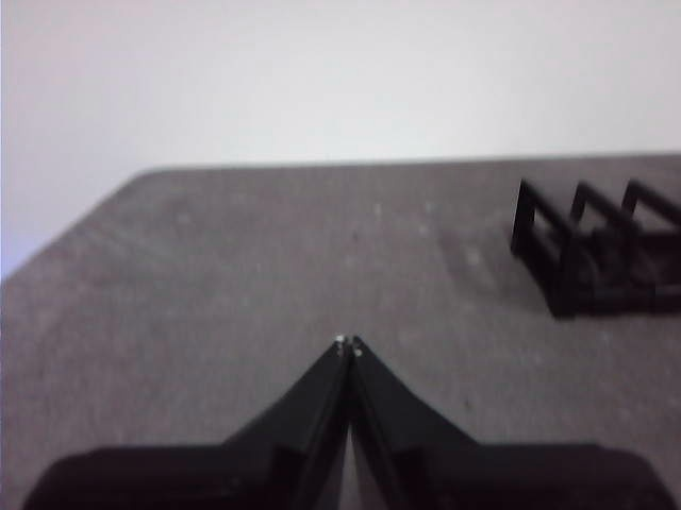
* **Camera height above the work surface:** 0.238 metres.
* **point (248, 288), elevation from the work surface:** 0.000 metres.
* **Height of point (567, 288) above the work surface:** 0.029 metres.
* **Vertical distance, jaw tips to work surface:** 0.152 metres.
